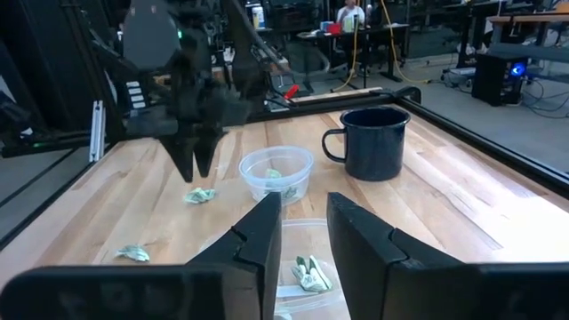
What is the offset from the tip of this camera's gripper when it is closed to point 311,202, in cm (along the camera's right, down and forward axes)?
(2.9, 4.1, 29.9)

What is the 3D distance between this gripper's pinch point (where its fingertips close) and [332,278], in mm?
204

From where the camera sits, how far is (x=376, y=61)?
4.033 m

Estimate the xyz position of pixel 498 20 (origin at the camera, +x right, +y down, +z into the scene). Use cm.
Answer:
(234.5, -151.8, 311.9)

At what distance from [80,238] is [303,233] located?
11.86 inches

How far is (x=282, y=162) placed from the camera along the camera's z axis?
0.459 metres

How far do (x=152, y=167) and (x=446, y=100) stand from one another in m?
3.351

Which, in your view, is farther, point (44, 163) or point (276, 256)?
point (44, 163)

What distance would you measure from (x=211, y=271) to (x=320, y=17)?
165.25 inches

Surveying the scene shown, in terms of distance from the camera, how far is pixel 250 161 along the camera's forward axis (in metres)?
0.438

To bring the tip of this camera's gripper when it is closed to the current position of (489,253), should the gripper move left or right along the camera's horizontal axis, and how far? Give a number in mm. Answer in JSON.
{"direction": "right", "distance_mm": 200}

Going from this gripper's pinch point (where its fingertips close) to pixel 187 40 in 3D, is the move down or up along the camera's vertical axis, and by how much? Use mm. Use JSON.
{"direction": "up", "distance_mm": 155}

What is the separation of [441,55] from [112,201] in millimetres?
4999

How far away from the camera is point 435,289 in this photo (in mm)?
46

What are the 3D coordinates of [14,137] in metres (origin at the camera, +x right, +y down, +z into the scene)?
(-0.674, -0.057, 0.719)

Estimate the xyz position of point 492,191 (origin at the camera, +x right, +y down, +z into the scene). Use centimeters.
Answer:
(28.1, 4.2, 38.4)

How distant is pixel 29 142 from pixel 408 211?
0.910 metres

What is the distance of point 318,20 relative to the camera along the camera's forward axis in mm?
3768

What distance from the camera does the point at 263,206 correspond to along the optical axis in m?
0.091

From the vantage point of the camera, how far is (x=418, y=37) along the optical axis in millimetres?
4194

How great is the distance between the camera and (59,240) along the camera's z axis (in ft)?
1.280

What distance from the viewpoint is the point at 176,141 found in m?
0.385

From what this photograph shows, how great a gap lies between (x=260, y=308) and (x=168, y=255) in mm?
319

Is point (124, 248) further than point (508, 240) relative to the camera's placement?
Yes

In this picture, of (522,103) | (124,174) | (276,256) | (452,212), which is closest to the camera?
(276,256)

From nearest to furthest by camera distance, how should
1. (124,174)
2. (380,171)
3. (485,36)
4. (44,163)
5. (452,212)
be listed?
(452,212), (380,171), (124,174), (44,163), (485,36)
